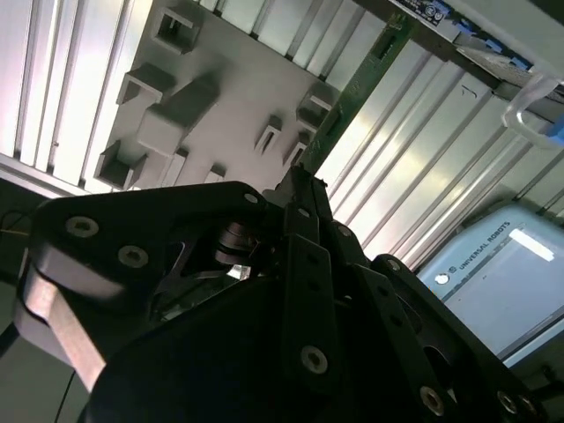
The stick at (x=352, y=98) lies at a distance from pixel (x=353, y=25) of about 210 mm.
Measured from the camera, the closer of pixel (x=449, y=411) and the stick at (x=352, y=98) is pixel (x=449, y=411).
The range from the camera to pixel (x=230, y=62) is 348 mm.
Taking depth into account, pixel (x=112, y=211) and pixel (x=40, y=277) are 20 mm apart.
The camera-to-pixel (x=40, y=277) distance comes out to 71 mm.
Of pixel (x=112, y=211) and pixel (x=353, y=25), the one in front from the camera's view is pixel (x=112, y=211).
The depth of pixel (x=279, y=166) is 404 mm.
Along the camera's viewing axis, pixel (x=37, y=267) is 71 mm out.
